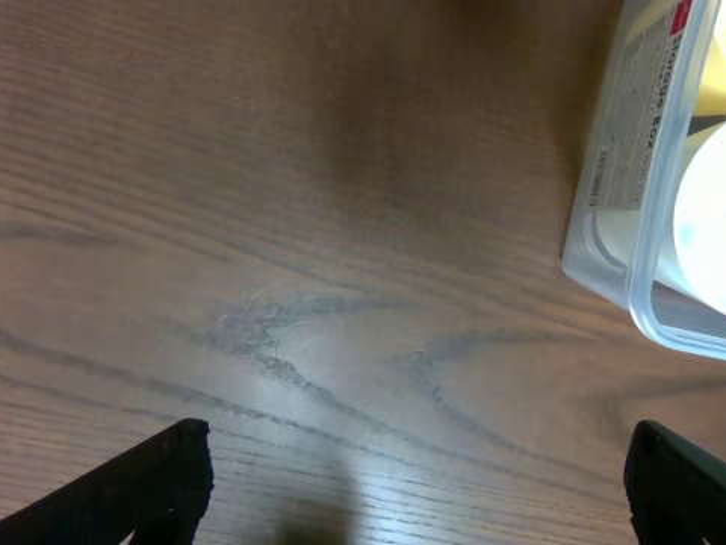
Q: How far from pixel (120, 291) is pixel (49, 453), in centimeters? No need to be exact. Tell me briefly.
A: 9 centimeters or so.
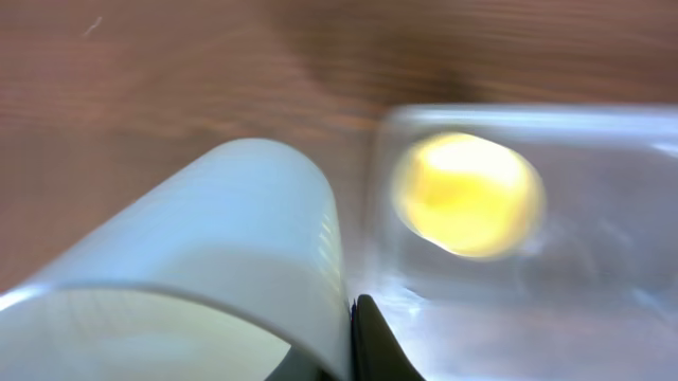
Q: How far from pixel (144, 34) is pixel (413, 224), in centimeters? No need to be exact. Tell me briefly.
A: 29 centimeters or so.
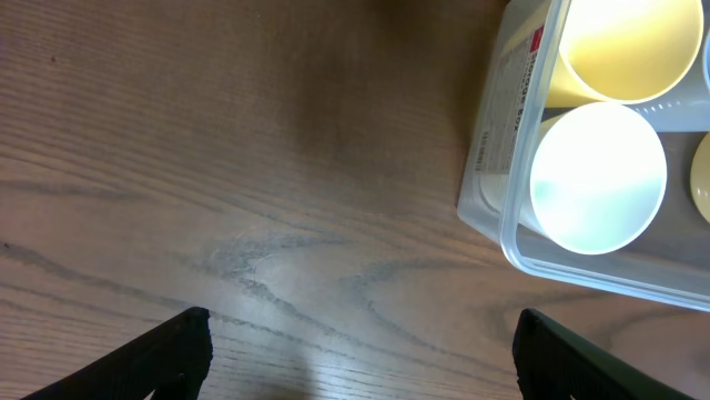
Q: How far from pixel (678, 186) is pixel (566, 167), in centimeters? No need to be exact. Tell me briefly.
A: 18 centimeters or so.
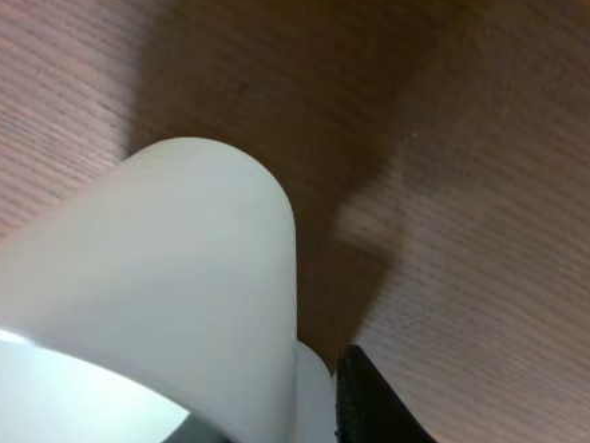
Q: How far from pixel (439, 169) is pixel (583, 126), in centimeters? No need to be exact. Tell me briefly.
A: 4 centimeters or so.
